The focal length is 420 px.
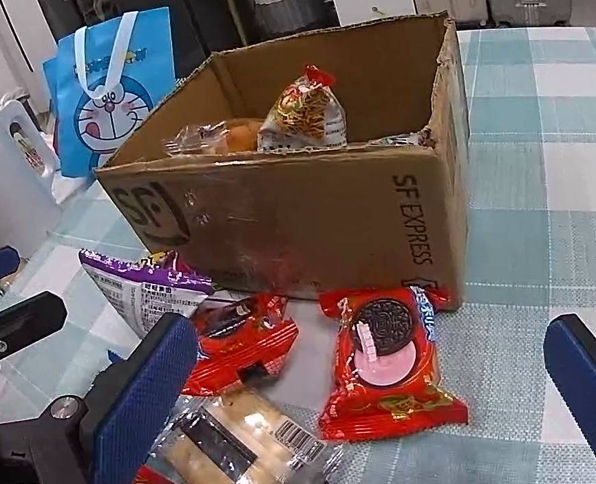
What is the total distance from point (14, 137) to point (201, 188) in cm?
69.9

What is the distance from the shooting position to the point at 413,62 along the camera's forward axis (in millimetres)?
288

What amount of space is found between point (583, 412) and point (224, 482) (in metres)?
0.170

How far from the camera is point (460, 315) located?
224 mm

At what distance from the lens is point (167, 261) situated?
0.810 feet

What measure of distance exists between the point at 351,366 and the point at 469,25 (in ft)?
6.341

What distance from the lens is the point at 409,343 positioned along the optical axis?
0.619 ft

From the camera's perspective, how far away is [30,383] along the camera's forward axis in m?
0.302

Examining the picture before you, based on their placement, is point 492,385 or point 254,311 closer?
point 492,385

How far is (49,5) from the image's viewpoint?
2430 mm

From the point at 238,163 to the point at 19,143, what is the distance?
0.732 m

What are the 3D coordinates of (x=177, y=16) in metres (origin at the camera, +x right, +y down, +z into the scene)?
(-0.740, -1.250, 2.097)

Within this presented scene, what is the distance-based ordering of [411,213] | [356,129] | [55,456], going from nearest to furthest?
[55,456], [411,213], [356,129]

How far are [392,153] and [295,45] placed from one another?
204 millimetres

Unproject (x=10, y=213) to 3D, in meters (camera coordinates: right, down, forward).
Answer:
(-0.532, -0.036, 0.642)

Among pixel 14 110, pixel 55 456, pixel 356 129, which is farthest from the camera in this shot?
pixel 14 110

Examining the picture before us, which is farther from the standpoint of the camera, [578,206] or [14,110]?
[14,110]

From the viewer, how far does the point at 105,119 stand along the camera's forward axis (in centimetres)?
66.2

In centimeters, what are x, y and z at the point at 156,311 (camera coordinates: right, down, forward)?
(-8.2, 4.0, 23.3)

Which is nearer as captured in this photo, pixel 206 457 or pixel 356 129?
pixel 206 457

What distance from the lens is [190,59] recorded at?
2272 millimetres

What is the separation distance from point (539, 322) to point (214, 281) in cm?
21.3

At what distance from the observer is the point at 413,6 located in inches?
66.30
